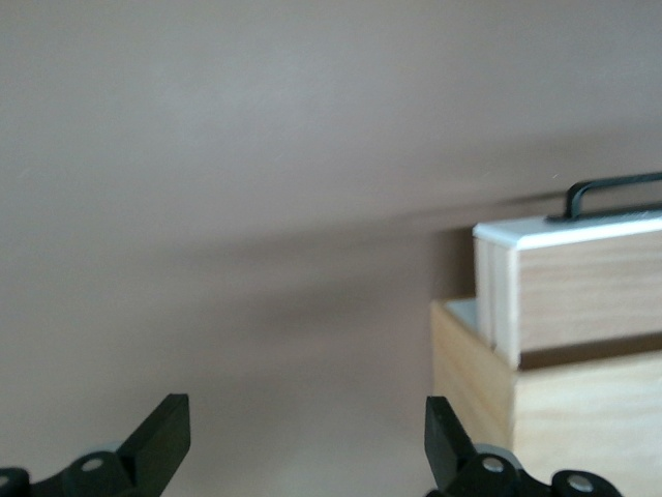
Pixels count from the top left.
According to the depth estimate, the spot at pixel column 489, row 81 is 0.473 m from the camera.
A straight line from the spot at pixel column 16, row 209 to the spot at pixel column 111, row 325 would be 0.164 m long.
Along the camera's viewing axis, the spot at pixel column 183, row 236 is 0.470 m out.
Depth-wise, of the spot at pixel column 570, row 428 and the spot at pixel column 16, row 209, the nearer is the spot at pixel column 570, row 428.
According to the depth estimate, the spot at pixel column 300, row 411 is 0.545 m from the camera.
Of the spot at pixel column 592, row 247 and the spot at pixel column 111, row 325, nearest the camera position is the spot at pixel column 592, row 247.
